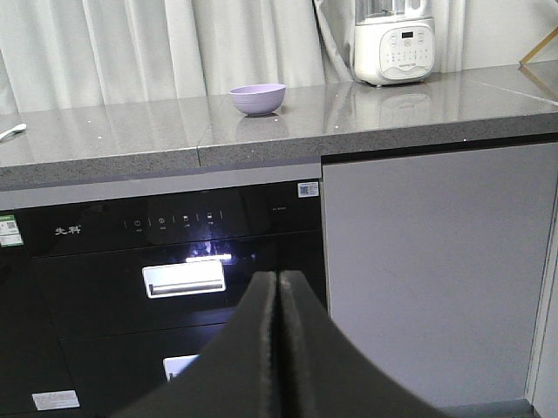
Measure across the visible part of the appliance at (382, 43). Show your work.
Real span ≈ 22.0 cm
Edges: (354, 43), (433, 43)
Span in the image = 433 − 354 = 79 px
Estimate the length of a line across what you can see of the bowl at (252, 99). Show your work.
Real span ≈ 11.2 cm
Edges: (233, 99), (282, 99)
Span in the image = 282 − 233 = 49 px
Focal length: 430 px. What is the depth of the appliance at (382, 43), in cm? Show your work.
Distance from the camera = focal length × real span / span in the image = 430 × 22.0 / 79 = 119.7 cm
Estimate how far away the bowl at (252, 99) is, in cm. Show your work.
Distance from the camera = focal length × real span / span in the image = 430 × 11.2 / 49 = 98.3 cm
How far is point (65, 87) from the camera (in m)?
1.373
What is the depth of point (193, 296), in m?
0.929
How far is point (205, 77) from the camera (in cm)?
137.9
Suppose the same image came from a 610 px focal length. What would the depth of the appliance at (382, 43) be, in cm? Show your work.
Distance from the camera = focal length × real span / span in the image = 610 × 22.0 / 79 = 169.9 cm
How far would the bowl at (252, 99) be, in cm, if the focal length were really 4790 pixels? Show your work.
Distance from the camera = focal length × real span / span in the image = 4790 × 11.2 / 49 = 1094.9 cm
